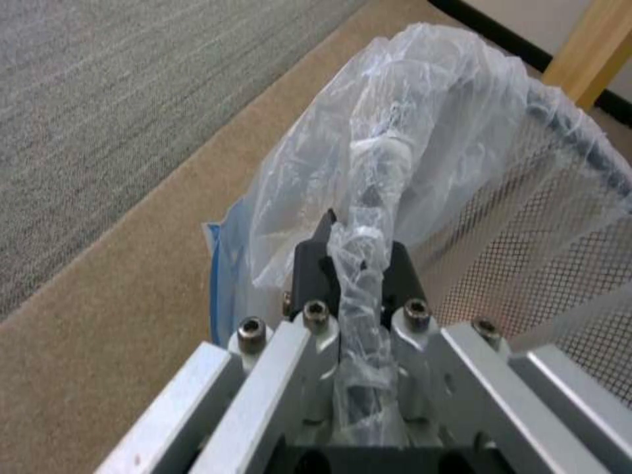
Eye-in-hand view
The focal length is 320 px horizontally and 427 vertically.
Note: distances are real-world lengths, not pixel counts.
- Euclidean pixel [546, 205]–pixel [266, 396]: 20 centimeters
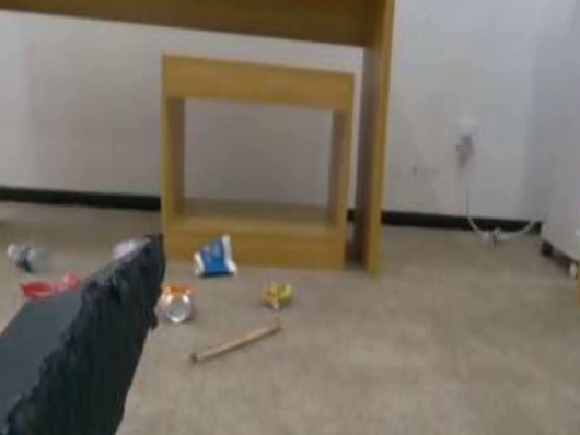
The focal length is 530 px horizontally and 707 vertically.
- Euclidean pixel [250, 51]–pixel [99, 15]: 59 centimeters
